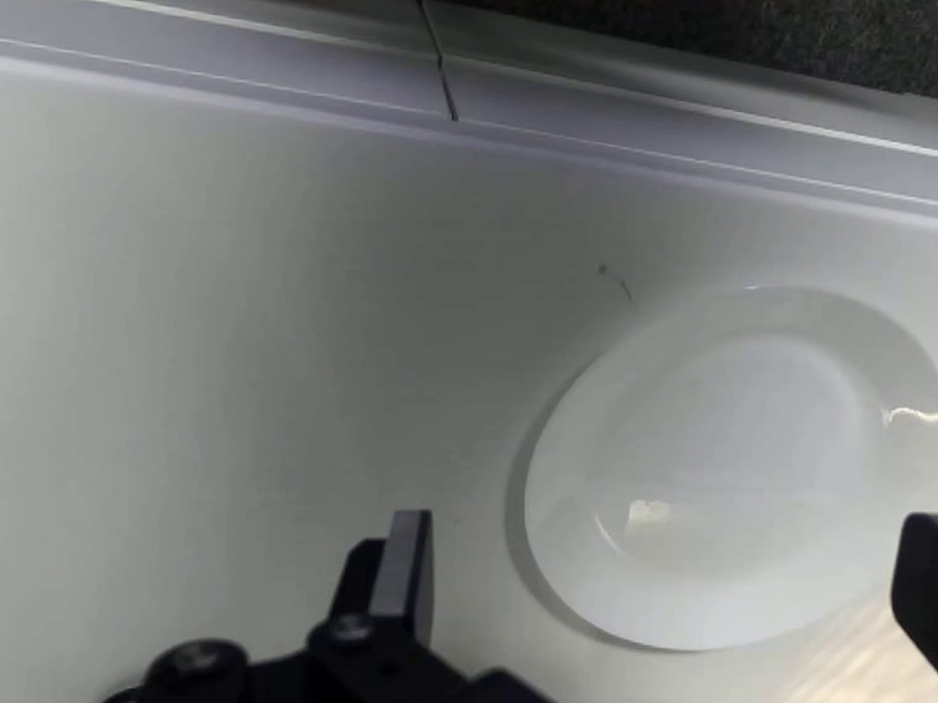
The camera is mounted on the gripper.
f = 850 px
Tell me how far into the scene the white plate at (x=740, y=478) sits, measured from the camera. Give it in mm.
Its depth is about 390 millimetres.
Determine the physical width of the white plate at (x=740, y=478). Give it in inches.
7.7 inches or so.
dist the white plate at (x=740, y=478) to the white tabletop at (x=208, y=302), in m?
Roughly 0.242 metres in a straight line.
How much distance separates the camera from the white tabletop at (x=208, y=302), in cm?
The white tabletop at (x=208, y=302) sits about 32.5 centimetres away.
